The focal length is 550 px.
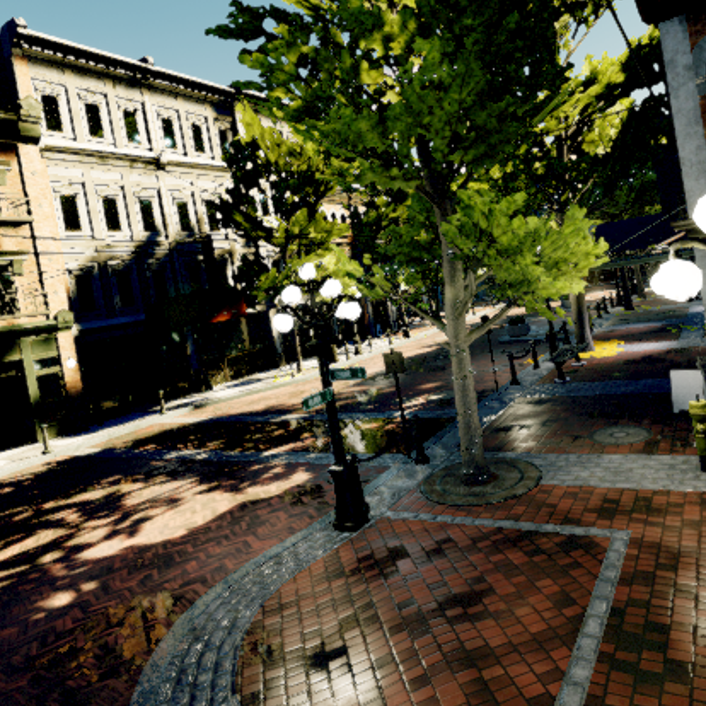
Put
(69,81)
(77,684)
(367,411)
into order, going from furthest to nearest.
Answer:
(69,81)
(367,411)
(77,684)

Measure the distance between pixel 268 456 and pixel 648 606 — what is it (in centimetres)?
903

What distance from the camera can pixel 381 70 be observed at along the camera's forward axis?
23.6 feet

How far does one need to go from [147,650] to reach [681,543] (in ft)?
19.0

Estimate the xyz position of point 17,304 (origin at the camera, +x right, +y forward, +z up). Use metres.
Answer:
(-10.96, 18.78, 1.72)

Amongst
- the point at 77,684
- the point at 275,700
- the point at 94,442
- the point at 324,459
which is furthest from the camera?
the point at 94,442

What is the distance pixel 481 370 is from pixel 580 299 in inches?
155

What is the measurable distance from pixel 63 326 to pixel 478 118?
17.0 meters

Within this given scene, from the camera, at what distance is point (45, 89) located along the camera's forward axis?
2003 centimetres

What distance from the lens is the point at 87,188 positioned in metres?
21.1

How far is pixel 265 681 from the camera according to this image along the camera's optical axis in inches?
211

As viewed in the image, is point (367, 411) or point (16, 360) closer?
point (367, 411)

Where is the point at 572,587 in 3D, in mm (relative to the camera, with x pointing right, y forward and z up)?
(2178, 5499, -2278)

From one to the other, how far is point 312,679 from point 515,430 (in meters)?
6.68

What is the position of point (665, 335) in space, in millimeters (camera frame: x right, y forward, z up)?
(10541, 17623, 643)

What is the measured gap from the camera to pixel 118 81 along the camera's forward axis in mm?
22229

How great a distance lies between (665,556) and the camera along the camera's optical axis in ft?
18.5

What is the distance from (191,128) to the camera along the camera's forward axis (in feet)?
83.1

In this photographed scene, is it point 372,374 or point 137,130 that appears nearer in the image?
point 372,374

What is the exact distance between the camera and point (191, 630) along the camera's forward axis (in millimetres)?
6404

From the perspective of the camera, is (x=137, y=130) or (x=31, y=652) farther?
(x=137, y=130)

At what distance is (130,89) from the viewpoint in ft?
74.6

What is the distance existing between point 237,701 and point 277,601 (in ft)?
5.04
